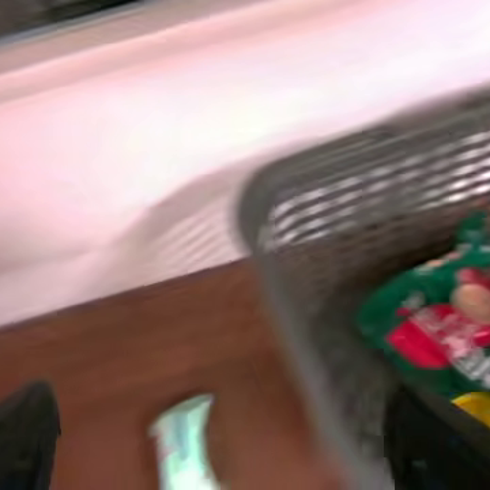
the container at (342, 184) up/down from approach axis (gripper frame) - Down 3 inches
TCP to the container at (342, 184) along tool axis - 14 inches
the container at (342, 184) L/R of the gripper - Right
